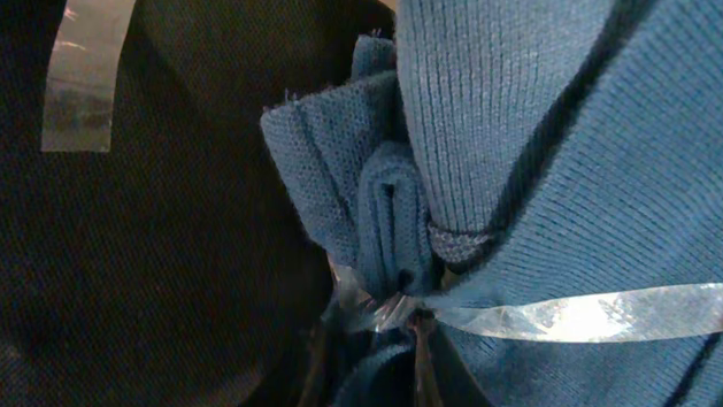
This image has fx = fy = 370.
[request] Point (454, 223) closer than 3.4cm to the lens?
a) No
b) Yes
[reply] a
